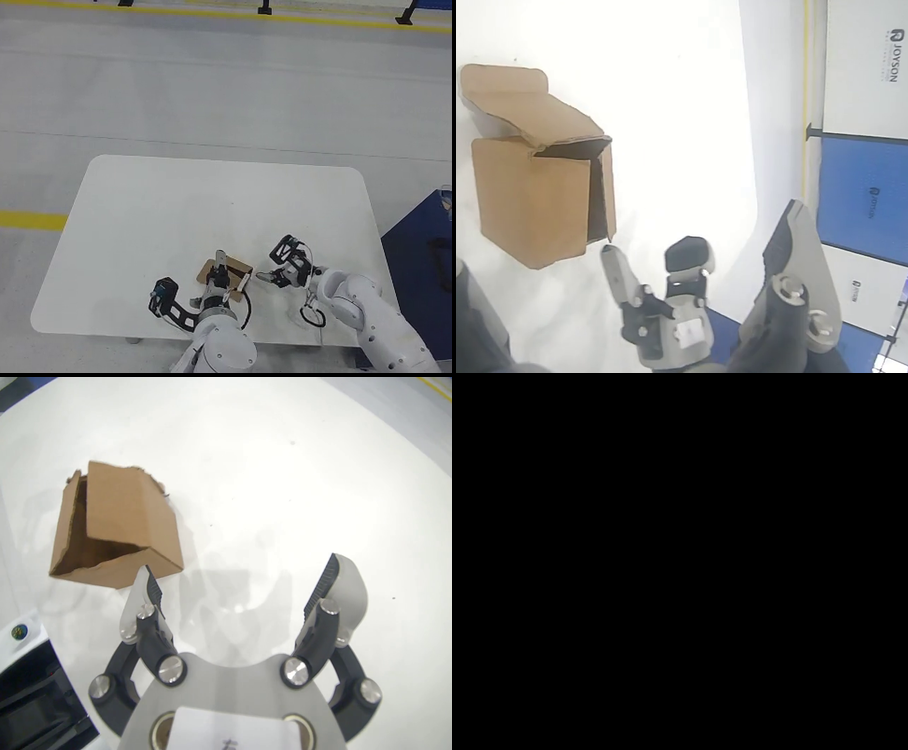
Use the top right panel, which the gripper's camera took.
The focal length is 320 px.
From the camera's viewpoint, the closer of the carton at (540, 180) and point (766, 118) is the carton at (540, 180).
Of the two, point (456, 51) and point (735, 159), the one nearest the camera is point (456, 51).
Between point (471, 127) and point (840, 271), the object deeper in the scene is point (840, 271).
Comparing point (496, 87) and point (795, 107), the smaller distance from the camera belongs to point (496, 87).
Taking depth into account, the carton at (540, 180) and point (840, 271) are 476.4cm apart.
